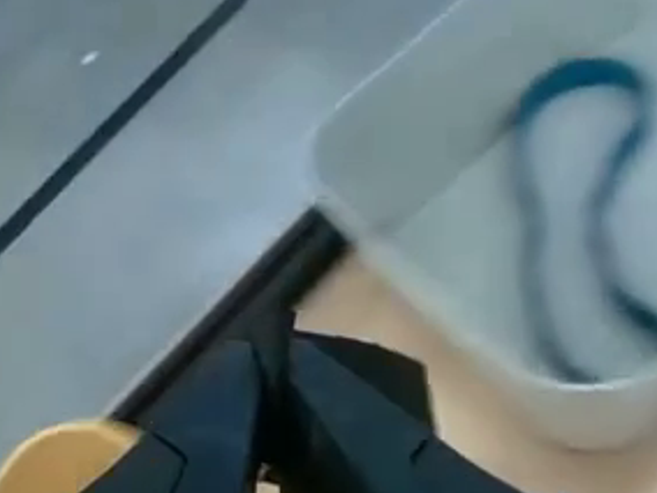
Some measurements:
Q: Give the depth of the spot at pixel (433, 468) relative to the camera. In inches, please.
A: 2.9 inches.
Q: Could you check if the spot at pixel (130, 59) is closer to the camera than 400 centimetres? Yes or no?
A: Yes.
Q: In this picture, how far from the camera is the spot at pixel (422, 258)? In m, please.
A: 0.321 metres.
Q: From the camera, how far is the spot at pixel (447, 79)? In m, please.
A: 0.303 metres.
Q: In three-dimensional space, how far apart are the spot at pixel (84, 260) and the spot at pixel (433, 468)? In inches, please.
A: 61.2 inches.
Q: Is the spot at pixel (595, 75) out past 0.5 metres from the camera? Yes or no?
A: No.
